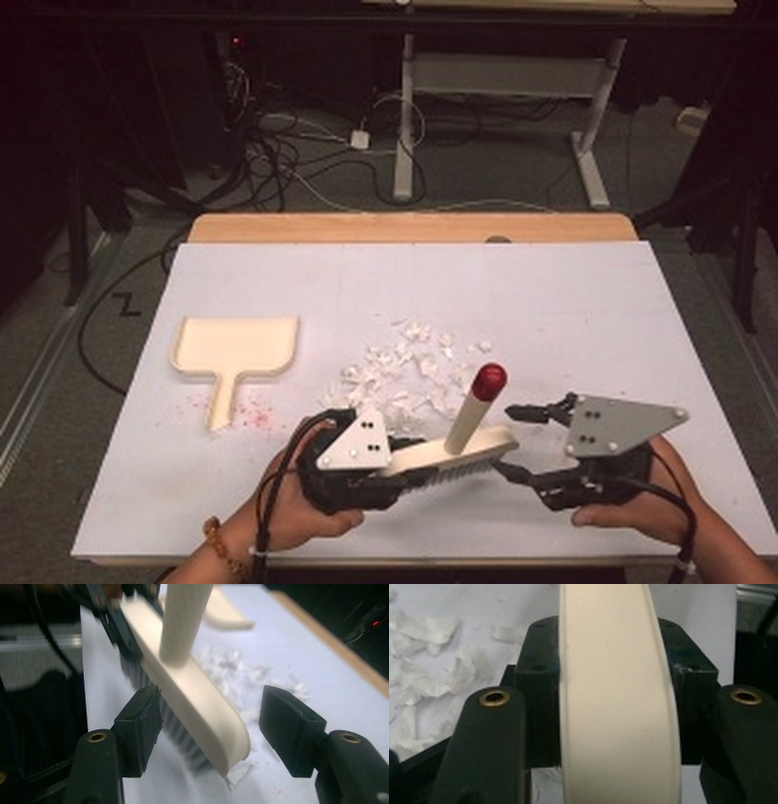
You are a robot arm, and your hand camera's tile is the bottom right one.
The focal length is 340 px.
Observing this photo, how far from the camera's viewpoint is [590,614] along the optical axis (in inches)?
3.69

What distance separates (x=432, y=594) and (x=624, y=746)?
264 mm

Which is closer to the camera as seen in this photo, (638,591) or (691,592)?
(638,591)

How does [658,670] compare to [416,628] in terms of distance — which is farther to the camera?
[416,628]

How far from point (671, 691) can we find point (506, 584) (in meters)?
0.239

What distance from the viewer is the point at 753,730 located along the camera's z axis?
0.067 m

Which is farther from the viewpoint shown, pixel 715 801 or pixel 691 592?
pixel 691 592

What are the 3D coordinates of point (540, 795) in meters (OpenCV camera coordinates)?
(-0.024, 0.055, 0.193)

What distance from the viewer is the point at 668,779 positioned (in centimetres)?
7.5

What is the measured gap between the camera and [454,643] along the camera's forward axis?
9.95 inches

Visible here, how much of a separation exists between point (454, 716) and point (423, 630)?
8.5 cm

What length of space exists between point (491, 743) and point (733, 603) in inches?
10.01

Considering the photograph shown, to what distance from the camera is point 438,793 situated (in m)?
0.053

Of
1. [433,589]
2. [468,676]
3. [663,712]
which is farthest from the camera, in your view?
[433,589]

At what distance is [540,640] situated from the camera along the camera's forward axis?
0.097 meters

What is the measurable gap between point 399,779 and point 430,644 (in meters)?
0.212

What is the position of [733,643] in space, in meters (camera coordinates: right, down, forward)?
(0.107, -0.036, 0.243)

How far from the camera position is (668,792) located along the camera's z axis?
0.247 feet

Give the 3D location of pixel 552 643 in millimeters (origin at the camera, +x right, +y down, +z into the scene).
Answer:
(-9, -14, 95)

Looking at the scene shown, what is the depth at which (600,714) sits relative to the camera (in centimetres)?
7.9

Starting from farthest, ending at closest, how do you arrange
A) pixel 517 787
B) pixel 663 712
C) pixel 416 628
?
pixel 416 628
pixel 663 712
pixel 517 787

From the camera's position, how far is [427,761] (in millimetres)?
71
